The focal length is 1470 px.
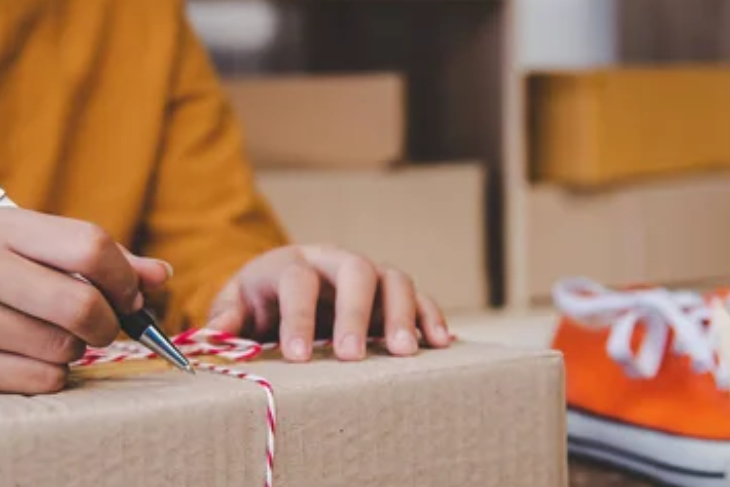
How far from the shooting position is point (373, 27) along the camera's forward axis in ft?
9.27

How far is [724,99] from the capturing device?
112 inches

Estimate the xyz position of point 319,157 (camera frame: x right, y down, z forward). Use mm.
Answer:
(-73, -140, 2380)

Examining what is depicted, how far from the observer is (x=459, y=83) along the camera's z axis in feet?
8.86

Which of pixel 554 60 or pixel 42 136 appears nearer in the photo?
pixel 42 136

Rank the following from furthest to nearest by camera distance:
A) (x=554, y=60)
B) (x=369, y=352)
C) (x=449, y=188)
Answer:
(x=554, y=60), (x=449, y=188), (x=369, y=352)

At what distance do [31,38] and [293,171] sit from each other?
117 cm

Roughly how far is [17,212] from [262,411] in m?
0.15

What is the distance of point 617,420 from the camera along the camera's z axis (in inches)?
37.7

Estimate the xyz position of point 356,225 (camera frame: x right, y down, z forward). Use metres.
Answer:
(-0.01, -0.03, 2.42)

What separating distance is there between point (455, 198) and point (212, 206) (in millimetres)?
1288

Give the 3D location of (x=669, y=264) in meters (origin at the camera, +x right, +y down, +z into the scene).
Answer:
(0.58, 0.04, 2.82)

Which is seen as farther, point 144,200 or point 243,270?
point 144,200

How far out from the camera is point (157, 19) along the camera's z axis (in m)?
1.30

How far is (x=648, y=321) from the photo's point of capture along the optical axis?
100 centimetres

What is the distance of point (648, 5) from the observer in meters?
3.17

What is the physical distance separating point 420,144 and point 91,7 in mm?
1614

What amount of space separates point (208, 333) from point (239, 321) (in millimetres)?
114

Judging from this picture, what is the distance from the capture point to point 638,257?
2.76 m

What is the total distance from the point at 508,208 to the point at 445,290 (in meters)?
0.18

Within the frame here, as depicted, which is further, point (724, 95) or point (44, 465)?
point (724, 95)

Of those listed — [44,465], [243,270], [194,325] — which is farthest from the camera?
[194,325]

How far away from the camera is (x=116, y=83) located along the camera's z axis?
1.26 metres
